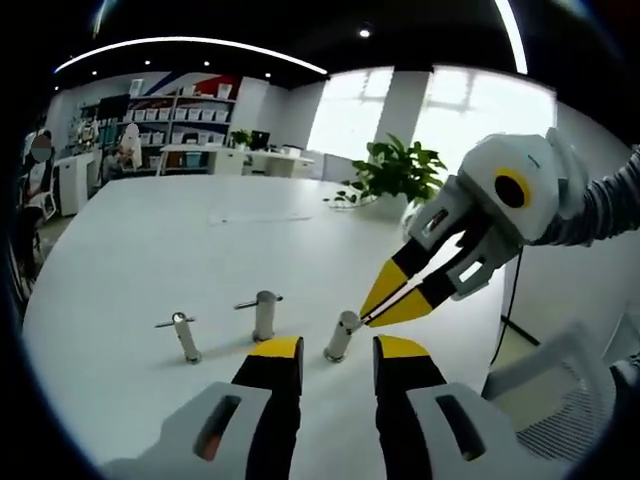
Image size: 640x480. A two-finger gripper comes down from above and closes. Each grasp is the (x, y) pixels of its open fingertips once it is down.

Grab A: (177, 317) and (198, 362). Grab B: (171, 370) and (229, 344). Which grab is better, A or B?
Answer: A

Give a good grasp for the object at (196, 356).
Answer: [[177, 348], [198, 327]]

